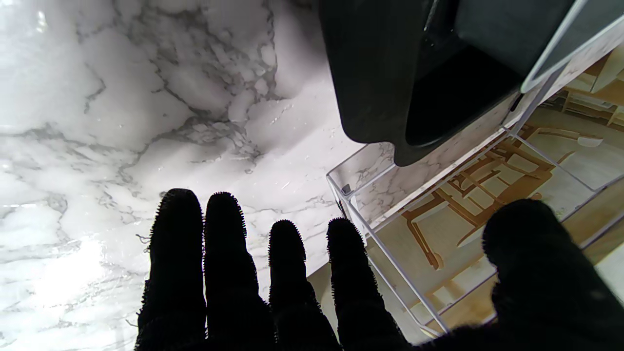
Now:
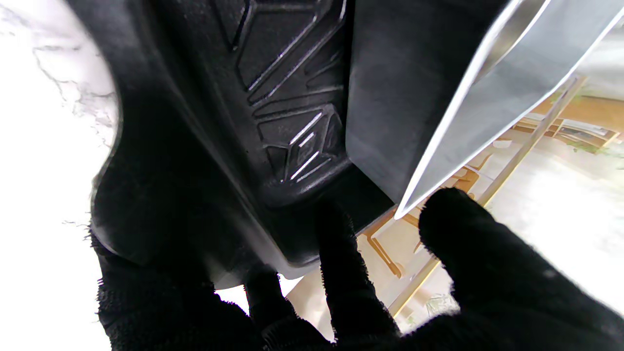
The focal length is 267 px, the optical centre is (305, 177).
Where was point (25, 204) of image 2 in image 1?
[77, 152]
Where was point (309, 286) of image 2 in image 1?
hidden
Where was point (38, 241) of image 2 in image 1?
[91, 196]
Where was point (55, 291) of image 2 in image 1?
[108, 248]
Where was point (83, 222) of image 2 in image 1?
[143, 179]
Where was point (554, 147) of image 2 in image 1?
out of view
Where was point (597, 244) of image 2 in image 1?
out of view
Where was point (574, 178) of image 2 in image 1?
out of view
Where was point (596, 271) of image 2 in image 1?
out of view
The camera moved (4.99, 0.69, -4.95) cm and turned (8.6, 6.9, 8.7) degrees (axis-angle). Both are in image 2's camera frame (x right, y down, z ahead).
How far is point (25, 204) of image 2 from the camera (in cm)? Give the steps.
In image 1: (77, 152)
Lens distortion: small
Corrected for the turn = (77, 152) rotated by (-8.6, -6.9, -8.7) degrees = (15, 233)
Disparity in y = 233 - 204 = 29 px
Pixels from centre = 233 - 177 = 56 px
Depth = (focal length * move down - pixels from centre * move ahead) / disparity = (267 * 0.69 - 56 * (-4.95)) / 29 = (184.23 - (-277.2)) / 29 = 461.43 / 29 = 15.9 cm
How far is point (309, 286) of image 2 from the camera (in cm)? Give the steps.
In image 1: hidden, so can't triangulate
Depth ≈ 79.3 cm
